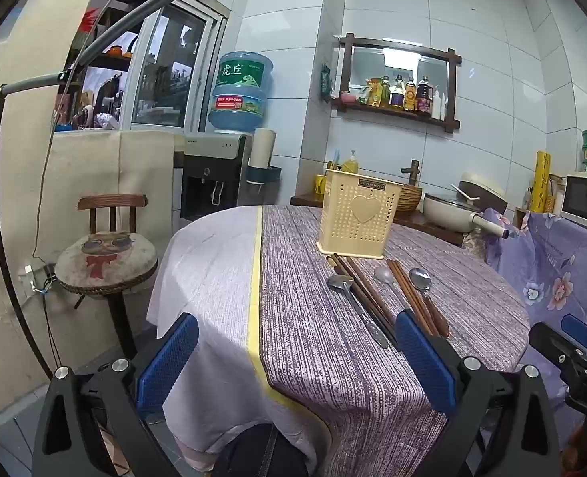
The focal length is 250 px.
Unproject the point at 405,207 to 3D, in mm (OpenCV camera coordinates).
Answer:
(503, -142, 1016)

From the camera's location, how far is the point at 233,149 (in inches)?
36.14

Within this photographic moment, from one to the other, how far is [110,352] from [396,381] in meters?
1.10

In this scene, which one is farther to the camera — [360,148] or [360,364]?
[360,148]

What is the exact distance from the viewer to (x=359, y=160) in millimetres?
1392

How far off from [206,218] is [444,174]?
1.31 metres

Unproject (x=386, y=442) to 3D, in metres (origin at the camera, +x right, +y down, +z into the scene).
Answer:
(0.094, 0.206, 0.171)

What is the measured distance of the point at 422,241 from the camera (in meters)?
0.67

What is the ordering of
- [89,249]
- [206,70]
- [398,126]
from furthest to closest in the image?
[398,126]
[206,70]
[89,249]

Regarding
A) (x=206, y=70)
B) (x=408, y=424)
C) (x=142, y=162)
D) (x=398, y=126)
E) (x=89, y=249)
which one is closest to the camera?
(x=408, y=424)

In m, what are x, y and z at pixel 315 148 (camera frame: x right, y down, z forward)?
(0.121, -0.496, 1.287)

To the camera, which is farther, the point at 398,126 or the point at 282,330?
the point at 398,126

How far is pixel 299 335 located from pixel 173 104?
1.21m

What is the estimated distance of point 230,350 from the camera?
0.21m

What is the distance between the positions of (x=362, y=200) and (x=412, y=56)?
1.39 m

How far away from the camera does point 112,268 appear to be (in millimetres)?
468

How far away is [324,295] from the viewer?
315mm

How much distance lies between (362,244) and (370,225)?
4.0cm

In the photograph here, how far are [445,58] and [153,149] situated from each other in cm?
169.1

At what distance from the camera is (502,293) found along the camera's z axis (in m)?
0.36

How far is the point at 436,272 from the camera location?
0.44 m

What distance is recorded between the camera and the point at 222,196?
40.06 inches
